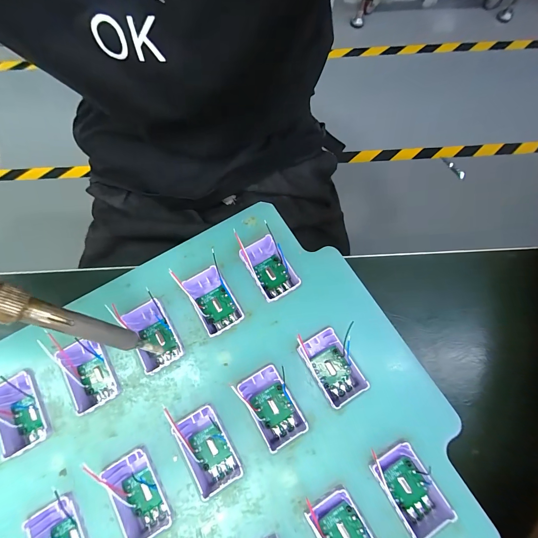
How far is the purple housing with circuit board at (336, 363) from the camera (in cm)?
13.3
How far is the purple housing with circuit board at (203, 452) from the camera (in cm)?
12.3
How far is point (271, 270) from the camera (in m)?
0.14
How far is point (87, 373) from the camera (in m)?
0.13
